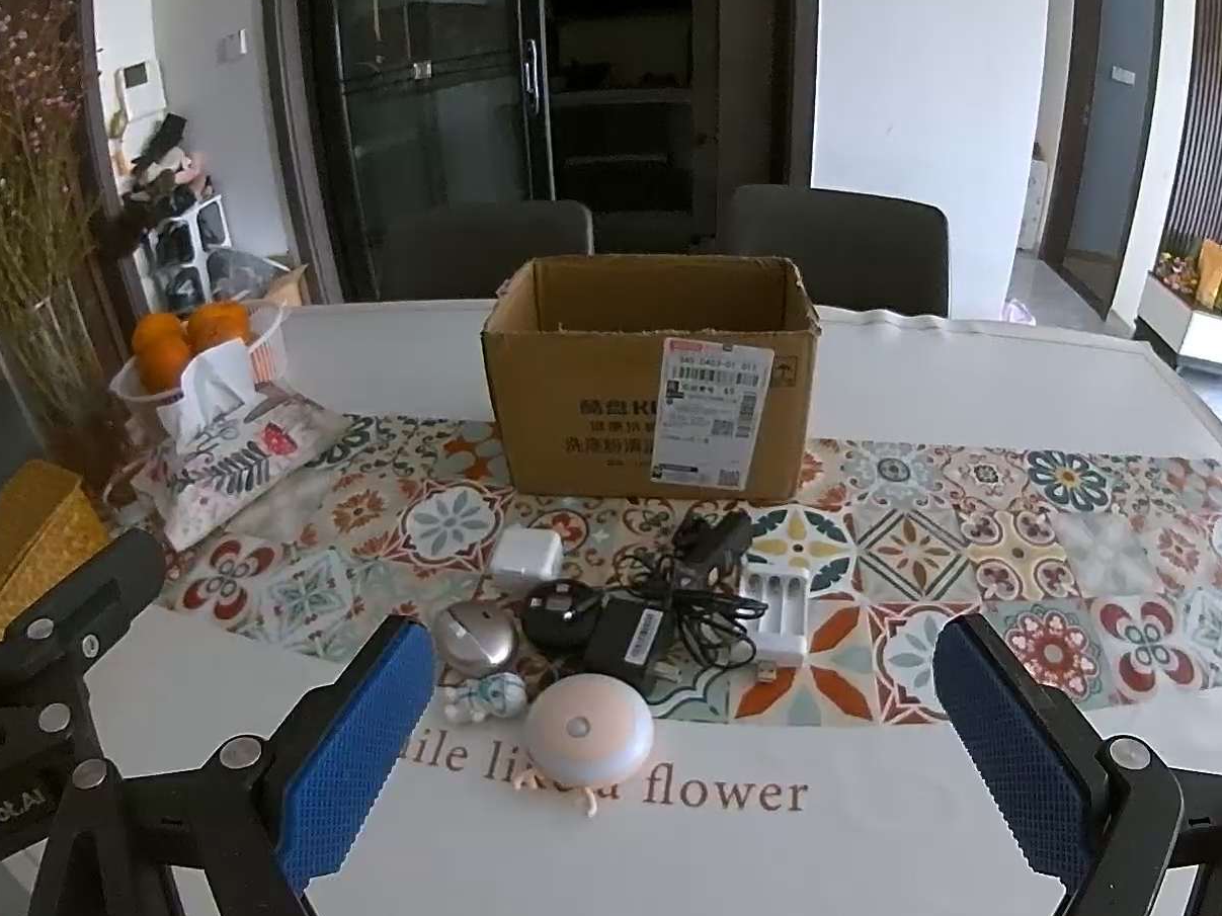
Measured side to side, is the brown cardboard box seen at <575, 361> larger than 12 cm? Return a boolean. True
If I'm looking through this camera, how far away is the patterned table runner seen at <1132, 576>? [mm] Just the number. 418
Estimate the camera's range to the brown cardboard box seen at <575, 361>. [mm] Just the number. 428
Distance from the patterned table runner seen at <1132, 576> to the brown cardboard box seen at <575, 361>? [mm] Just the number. 483
